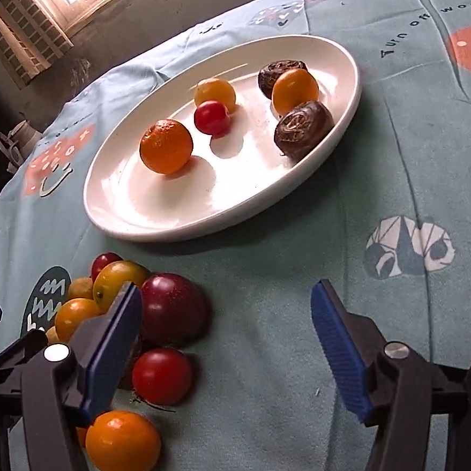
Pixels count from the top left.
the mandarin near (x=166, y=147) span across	4.4 cm
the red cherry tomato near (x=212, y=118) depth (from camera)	26.9 cm
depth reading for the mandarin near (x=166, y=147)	25.1 cm
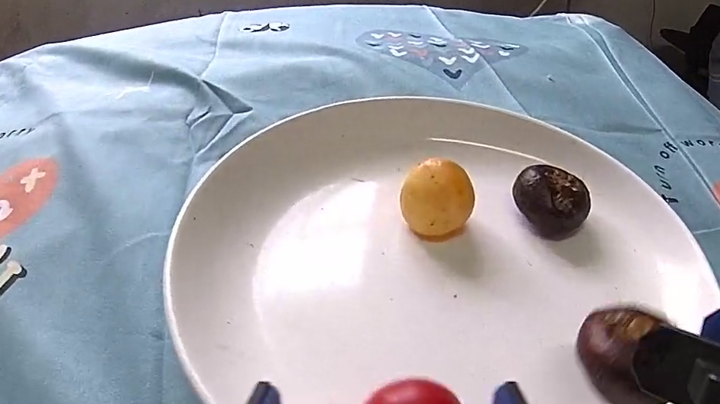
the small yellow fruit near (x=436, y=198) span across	3.6 cm
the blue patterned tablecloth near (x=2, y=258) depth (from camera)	19.1 cm
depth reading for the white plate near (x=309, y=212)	23.6 cm
